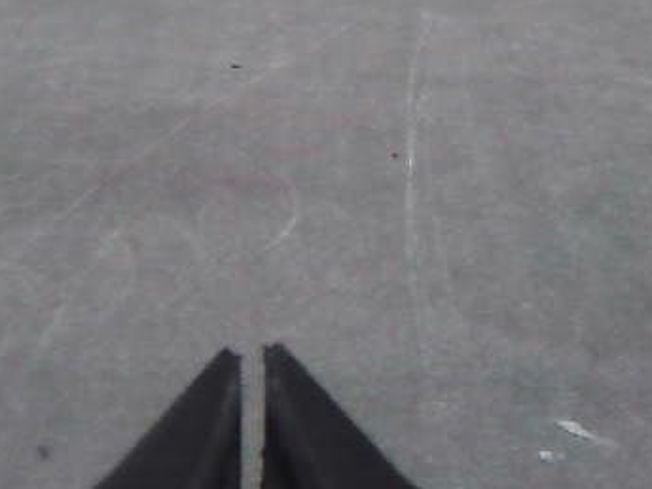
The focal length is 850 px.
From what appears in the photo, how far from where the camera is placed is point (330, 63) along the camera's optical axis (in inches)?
17.89

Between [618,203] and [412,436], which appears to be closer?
[412,436]

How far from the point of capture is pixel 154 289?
30.2 centimetres

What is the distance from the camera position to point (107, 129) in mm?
383

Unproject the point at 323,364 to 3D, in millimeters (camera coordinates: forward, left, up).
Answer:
(282, 1, -39)

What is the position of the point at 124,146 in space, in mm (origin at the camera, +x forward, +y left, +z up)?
(373, 90, 43)

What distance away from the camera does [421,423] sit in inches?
10.52

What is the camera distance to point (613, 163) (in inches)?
15.55

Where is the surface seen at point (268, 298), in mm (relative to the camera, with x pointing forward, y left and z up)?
(304, 20, -19)

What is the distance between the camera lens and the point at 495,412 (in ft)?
0.898

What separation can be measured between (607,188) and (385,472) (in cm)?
31.3

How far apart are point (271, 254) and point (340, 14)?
0.234 metres

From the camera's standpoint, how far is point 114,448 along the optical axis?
0.248 metres

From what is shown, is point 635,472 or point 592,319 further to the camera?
point 592,319

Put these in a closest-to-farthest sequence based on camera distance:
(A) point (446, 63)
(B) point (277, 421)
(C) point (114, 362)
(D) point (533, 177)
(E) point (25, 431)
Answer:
(B) point (277, 421) < (E) point (25, 431) < (C) point (114, 362) < (D) point (533, 177) < (A) point (446, 63)

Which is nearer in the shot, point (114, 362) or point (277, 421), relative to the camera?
point (277, 421)

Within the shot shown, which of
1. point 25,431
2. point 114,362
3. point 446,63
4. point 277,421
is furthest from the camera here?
point 446,63

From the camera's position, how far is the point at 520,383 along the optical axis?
0.933 feet

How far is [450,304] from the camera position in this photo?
31.1cm

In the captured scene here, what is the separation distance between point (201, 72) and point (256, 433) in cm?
23.1

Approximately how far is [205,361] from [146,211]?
8.5cm

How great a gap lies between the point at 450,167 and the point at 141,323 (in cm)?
16.1

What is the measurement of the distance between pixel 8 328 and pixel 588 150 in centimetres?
26.5
